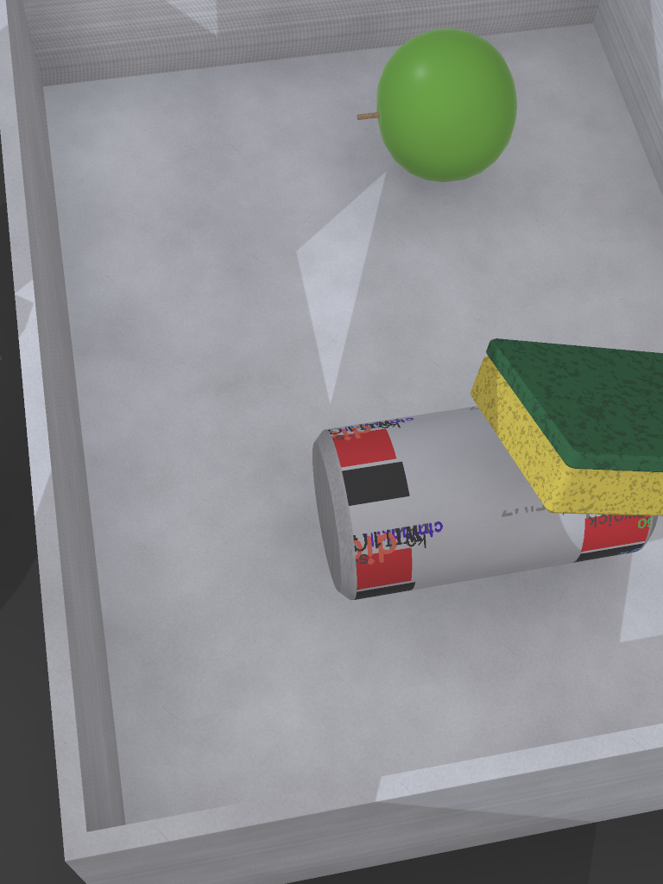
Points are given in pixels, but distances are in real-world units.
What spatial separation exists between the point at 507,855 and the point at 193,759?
120 millimetres

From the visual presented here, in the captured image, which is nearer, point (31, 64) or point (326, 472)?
point (326, 472)

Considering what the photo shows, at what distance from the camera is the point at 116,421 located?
520 millimetres

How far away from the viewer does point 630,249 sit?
57.3 centimetres

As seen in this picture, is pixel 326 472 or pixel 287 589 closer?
pixel 326 472

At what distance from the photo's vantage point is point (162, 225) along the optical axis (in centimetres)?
56.9

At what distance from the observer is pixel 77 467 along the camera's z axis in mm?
470

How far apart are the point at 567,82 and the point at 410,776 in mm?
408

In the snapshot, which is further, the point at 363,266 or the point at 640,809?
the point at 363,266

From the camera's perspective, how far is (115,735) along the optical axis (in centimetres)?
45.6

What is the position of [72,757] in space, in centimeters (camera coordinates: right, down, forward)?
(-7.2, 8.7, 33.7)

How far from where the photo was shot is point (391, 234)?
1.876ft

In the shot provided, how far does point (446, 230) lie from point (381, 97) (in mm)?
68

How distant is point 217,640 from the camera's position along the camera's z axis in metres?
0.476

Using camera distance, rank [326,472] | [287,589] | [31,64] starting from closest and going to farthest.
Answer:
[326,472] < [287,589] < [31,64]

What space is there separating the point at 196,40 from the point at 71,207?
0.353 feet

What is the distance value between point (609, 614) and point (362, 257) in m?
0.198

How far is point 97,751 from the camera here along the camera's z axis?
387 mm

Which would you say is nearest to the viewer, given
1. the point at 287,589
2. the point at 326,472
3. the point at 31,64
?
the point at 326,472

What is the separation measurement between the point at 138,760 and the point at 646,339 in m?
0.287

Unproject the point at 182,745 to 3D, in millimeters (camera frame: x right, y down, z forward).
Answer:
(-56, 114, 457)

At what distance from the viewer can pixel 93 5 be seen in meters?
0.569

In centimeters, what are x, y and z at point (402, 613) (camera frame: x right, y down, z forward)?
(2.8, 6.8, 48.4)
